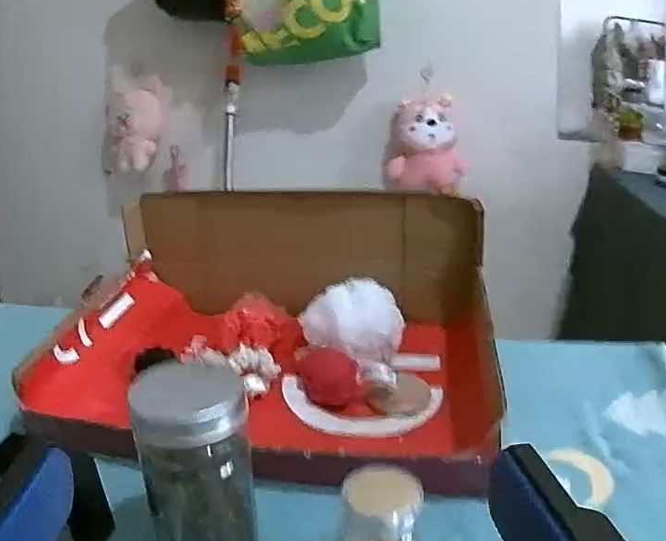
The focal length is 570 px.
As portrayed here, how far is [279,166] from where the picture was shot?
147.6cm

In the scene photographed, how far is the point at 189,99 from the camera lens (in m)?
1.448

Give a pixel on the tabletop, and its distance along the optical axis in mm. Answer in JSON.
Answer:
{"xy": [606, 443], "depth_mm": 401}

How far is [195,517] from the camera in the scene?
0.257 metres

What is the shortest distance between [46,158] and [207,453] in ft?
5.302

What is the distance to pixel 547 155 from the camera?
1.353 metres

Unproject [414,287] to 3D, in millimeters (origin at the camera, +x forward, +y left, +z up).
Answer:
(579, -82, -17)

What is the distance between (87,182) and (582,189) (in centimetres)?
138.2

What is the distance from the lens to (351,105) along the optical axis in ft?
4.569

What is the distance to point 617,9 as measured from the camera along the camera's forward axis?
3.899ft

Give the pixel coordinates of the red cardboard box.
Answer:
[478,433]

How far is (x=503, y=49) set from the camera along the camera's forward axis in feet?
4.201

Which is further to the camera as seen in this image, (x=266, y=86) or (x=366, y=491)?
(x=266, y=86)

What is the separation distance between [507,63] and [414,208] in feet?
3.044

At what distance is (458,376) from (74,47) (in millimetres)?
1462

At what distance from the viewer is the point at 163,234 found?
1.970 feet

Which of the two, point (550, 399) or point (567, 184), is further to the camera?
point (567, 184)

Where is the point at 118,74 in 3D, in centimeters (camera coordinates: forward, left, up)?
(144.9, 58.1, 55.1)

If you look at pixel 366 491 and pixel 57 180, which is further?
pixel 57 180
